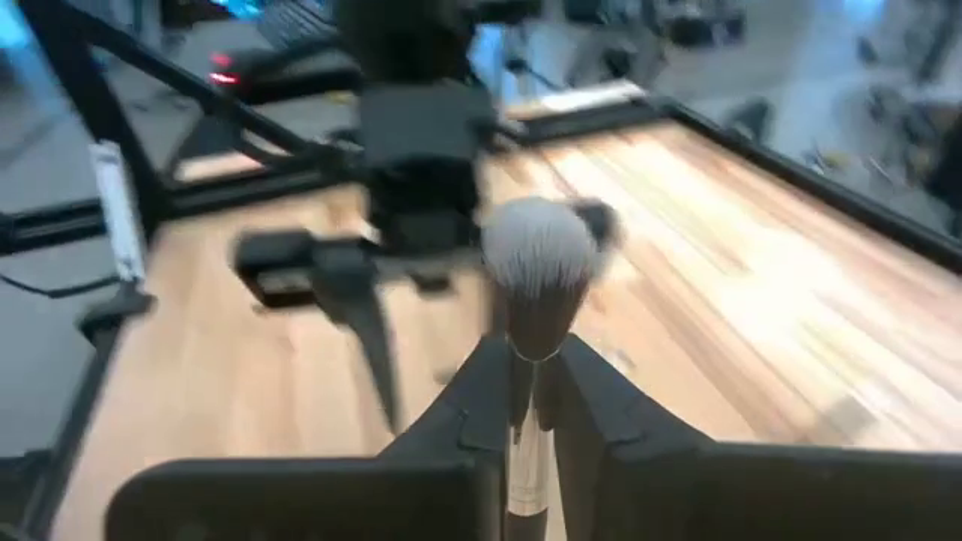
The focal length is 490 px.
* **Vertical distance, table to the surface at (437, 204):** 17.7 centimeters
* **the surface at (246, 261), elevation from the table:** 17.1 centimeters
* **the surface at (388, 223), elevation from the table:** 17.0 centimeters
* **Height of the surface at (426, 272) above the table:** 14.5 centimeters
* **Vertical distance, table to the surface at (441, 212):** 17.3 centimeters
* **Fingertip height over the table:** 21.3 centimeters
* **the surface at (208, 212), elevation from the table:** 0.0 centimeters
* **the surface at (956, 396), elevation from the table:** 0.0 centimeters
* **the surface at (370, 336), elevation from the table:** 14.4 centimeters
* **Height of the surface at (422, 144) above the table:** 21.3 centimeters
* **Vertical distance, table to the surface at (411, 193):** 18.6 centimeters
